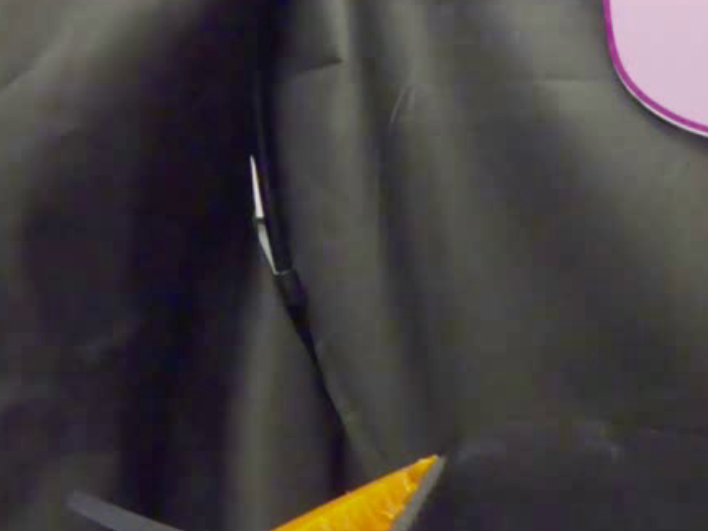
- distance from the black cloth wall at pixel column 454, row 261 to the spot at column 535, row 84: 17.3cm.
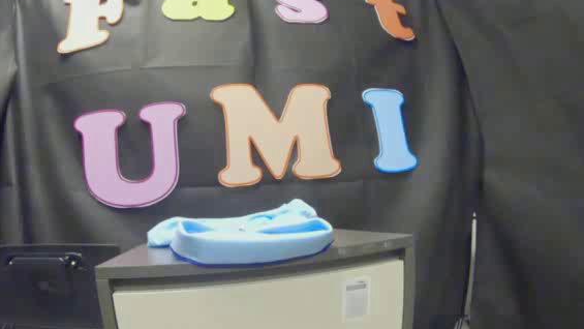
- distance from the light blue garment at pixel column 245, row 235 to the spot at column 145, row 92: 67.4cm.
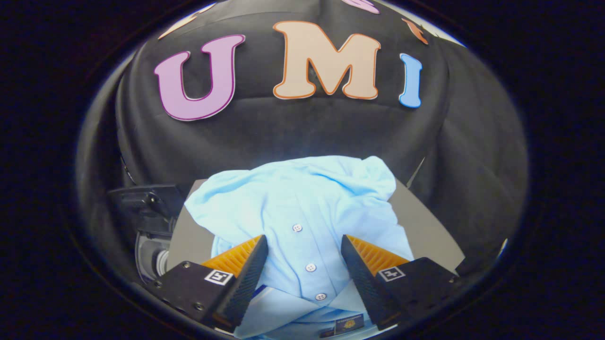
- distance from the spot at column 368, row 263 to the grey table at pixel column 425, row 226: 15.3cm.
